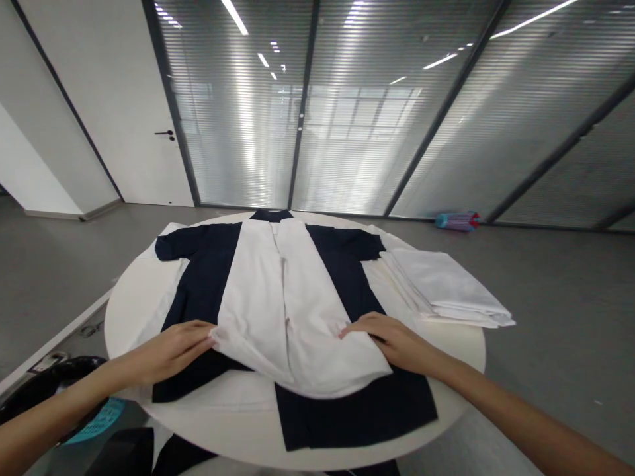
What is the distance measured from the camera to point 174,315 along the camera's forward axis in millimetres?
345

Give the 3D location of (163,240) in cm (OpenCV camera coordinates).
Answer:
(-45.2, 1.1, 53.8)

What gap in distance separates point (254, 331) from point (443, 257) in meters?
0.488

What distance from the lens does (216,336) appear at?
0.250m

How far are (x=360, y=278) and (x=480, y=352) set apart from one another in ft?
0.782

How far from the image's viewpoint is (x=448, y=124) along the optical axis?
8.781 ft

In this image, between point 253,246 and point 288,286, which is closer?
point 288,286

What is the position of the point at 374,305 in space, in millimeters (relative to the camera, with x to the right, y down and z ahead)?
(112, 187, 474)

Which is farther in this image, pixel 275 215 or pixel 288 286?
pixel 275 215

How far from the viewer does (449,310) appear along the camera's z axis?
43.5 cm

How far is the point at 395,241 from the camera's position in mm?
729

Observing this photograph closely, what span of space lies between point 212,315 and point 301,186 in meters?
4.533

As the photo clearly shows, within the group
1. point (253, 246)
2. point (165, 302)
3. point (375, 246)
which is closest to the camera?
point (165, 302)

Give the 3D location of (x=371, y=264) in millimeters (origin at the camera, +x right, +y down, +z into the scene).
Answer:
(133, 92, 589)

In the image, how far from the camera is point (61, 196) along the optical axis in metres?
1.544

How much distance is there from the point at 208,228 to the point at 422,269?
596mm

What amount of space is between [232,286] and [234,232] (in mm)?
264

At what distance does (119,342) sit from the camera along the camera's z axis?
0.958ft

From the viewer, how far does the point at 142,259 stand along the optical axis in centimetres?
46.6

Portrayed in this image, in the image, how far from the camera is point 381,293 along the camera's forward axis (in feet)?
1.656

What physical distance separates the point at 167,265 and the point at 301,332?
0.382 metres

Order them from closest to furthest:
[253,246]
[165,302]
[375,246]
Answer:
[165,302], [253,246], [375,246]

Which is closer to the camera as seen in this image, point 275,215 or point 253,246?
point 253,246
